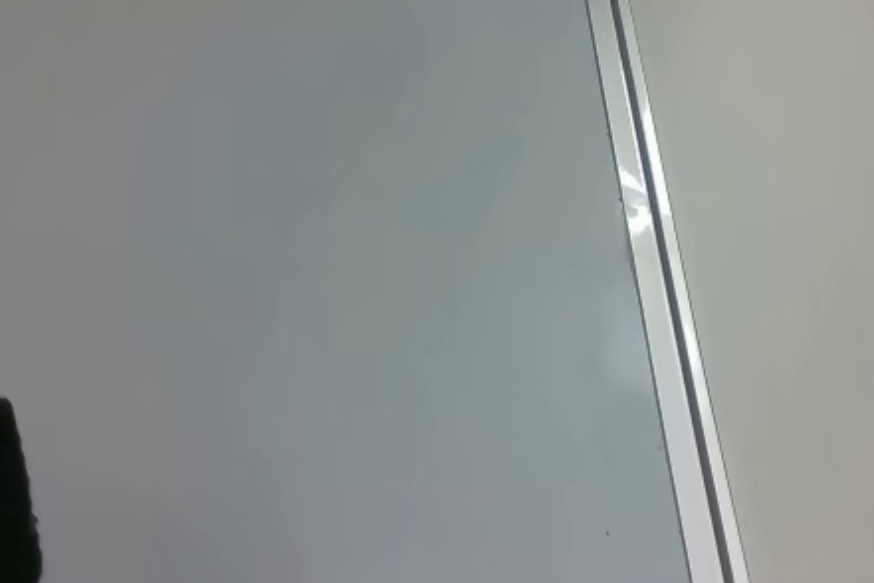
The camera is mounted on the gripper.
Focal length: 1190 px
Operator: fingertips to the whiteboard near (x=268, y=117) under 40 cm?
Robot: Yes.
